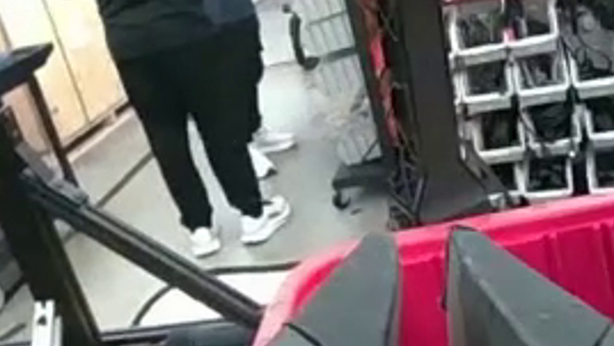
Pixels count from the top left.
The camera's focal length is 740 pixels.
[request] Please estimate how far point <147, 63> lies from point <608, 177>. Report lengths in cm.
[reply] 152 cm
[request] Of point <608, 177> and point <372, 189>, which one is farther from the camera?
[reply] point <372, 189>
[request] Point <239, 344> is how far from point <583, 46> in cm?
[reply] 172 cm
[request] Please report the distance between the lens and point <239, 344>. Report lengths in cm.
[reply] 71 cm
